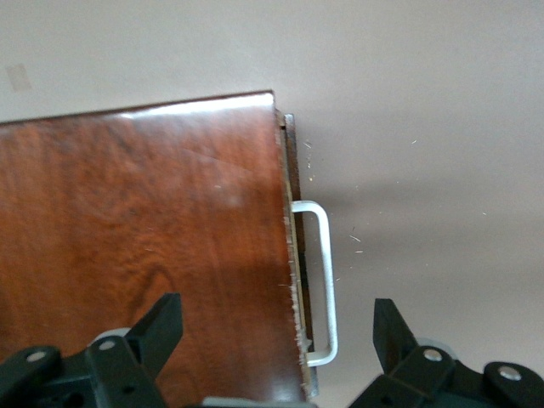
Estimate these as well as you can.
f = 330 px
For this image, is pixel <51, 91> less than 60 centimetres away from the camera? Reply YES or NO.
YES
Distance between pixel <372, 259> and pixel <446, 133> please
Around 19.4 centimetres
Distance of pixel <399, 116> from the lens?
Around 42.2 centimetres
